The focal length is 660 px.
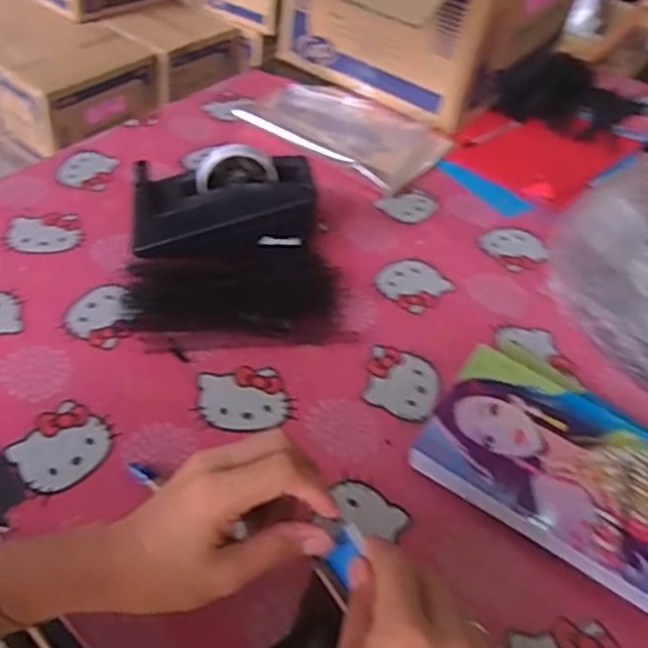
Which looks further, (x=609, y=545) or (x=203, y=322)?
(x=203, y=322)

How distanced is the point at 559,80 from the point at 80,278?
2.777 ft

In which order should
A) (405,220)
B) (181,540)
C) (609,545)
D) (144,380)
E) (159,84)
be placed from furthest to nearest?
1. (159,84)
2. (405,220)
3. (144,380)
4. (609,545)
5. (181,540)

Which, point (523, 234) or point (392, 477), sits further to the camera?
point (523, 234)

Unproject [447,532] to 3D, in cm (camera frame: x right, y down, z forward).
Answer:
(9.5, 16.3, 55.6)

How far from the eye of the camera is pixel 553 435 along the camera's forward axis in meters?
0.603

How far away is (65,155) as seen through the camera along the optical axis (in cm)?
84.2

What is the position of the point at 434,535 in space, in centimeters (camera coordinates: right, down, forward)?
(8.5, 16.5, 55.5)

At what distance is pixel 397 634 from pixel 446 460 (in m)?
0.275

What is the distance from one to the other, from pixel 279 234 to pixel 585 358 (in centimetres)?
34.2

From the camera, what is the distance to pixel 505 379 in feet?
2.096

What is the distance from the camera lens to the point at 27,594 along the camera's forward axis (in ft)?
1.219

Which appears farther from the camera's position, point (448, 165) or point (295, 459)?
point (448, 165)

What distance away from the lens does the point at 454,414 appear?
0.599 m

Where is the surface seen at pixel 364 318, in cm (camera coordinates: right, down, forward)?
(4.1, -0.7, 70.5)

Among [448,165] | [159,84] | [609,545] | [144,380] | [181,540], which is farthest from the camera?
[159,84]

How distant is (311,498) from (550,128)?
2.791 feet

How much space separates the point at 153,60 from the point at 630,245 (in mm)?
1891

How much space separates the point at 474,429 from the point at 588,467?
9.4 cm

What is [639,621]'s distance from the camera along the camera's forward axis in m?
0.541

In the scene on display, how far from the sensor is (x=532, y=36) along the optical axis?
105.2 centimetres

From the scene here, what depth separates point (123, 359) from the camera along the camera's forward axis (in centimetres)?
62.7

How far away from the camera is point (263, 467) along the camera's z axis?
14.22 inches
